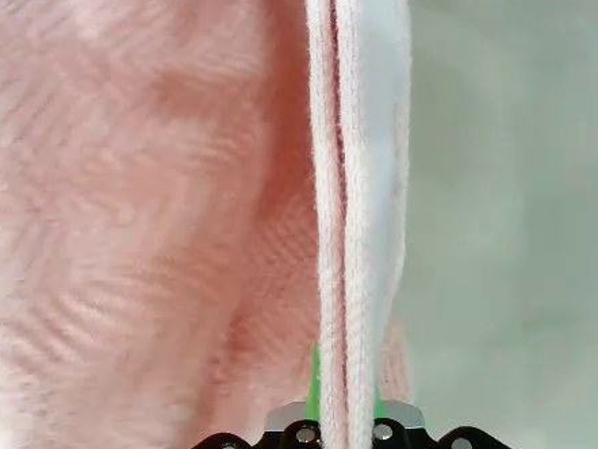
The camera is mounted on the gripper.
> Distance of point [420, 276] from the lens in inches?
19.1 inches
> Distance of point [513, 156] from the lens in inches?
17.0 inches
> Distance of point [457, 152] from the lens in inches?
17.8 inches
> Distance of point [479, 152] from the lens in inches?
17.4 inches
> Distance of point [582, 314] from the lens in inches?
16.8 inches
